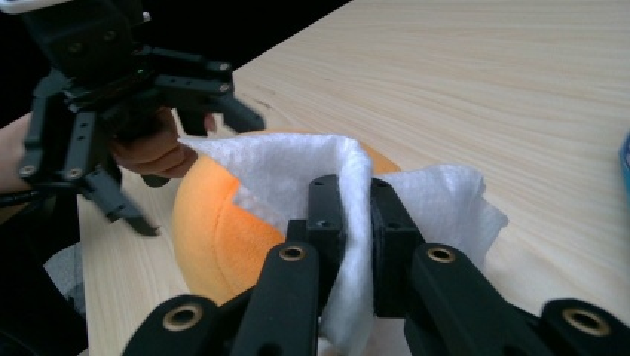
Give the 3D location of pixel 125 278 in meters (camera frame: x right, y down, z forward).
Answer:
(-0.164, 0.087, 0.278)

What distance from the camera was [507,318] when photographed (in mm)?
49

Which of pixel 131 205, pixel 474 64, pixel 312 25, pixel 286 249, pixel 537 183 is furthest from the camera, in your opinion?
pixel 312 25

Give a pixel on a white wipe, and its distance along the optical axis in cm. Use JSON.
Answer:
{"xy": [297, 171], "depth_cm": 11.2}

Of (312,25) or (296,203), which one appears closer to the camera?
(296,203)

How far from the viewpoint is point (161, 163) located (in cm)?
24.0

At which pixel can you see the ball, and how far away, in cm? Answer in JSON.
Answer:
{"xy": [211, 229], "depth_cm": 11.2}

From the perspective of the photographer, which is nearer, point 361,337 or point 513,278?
point 361,337

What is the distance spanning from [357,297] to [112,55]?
0.626ft

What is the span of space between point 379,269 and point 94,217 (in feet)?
1.31

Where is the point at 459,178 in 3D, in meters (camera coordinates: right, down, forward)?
(0.050, 0.000, 0.111)

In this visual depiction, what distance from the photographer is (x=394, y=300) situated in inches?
2.98

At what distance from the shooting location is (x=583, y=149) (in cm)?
21.8

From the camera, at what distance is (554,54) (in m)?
0.31

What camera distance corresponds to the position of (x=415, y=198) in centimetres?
10.7

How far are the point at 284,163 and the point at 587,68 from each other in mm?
308

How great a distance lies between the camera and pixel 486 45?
1.177ft

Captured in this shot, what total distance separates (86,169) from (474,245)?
0.591ft

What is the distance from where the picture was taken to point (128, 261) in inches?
11.52
